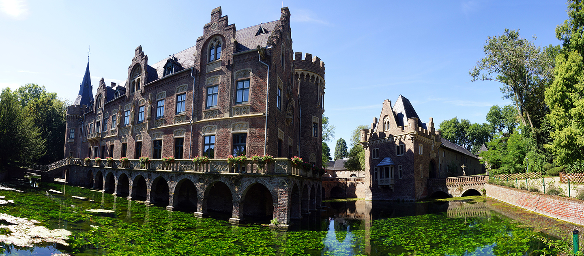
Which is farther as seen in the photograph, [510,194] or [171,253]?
[510,194]

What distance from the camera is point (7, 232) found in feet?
33.3

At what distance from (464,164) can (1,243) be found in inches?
2415

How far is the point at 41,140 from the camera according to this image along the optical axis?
139ft

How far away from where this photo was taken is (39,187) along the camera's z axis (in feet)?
83.5

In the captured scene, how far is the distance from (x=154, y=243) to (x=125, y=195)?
18.2 m

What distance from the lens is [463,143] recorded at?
241 feet

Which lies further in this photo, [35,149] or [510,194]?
[35,149]

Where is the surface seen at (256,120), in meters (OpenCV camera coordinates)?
(-2.34, -0.48, 19.55)

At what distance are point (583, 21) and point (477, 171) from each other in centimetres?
4836

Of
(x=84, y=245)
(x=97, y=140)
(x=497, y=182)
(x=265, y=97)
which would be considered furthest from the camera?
(x=97, y=140)

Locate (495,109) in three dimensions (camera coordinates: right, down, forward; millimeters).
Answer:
(46765, -4290, 68062)

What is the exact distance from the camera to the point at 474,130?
7062cm

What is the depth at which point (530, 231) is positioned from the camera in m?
12.9

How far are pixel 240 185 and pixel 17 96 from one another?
62839 mm

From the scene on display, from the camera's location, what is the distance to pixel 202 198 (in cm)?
1892

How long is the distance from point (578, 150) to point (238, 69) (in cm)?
2228

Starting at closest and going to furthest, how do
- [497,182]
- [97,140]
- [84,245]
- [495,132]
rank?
[84,245] < [497,182] < [97,140] < [495,132]

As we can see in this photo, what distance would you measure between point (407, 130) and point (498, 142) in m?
15.0

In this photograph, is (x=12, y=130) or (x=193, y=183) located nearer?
(x=193, y=183)

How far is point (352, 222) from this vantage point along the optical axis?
63.6 ft

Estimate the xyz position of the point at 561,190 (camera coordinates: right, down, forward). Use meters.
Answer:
(16.05, 3.72, 17.62)

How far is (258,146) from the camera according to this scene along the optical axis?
19.2m
